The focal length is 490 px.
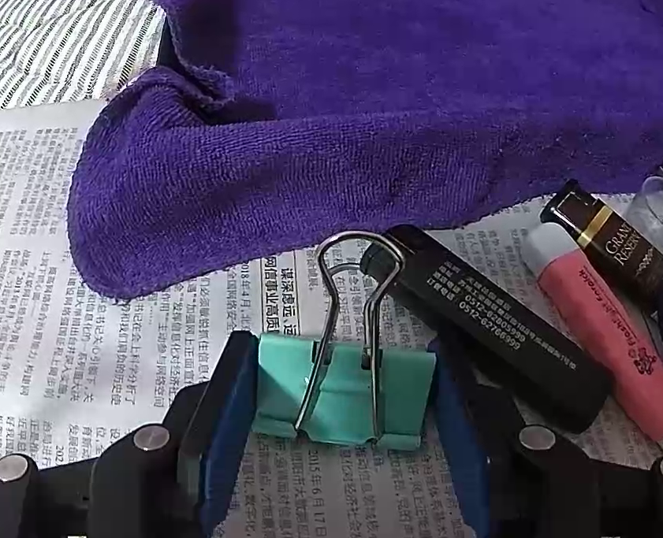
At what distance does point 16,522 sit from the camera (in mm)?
55

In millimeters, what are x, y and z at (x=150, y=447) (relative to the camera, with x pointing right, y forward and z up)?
(-31, 75, -31)

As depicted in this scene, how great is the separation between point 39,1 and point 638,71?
0.371 meters

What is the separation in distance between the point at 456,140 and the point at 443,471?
8.9 centimetres

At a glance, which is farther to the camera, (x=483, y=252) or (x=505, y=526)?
(x=483, y=252)

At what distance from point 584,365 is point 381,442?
2.31 inches

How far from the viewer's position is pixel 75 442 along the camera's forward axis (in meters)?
0.110

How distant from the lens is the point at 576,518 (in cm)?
5.7

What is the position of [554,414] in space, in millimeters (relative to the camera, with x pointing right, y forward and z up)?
(59, 115, -40)

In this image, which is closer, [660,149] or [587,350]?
[587,350]

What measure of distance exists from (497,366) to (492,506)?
0.060 meters

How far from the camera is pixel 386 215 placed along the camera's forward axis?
0.475 feet

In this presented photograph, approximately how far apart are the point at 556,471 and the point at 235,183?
0.102m

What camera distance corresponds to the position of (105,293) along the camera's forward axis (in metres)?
0.131

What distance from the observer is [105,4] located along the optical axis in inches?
9.16

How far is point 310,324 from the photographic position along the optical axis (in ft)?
0.439

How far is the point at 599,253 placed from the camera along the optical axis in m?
0.139

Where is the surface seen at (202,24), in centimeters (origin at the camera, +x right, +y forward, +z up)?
(-5.5, 18.0, 10.2)

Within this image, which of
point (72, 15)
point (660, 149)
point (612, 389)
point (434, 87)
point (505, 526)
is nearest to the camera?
point (505, 526)

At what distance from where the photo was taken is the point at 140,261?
0.130 meters

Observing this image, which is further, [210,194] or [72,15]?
[72,15]

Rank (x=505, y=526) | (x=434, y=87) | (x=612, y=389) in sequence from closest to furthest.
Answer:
1. (x=505, y=526)
2. (x=612, y=389)
3. (x=434, y=87)

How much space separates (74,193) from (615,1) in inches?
13.53
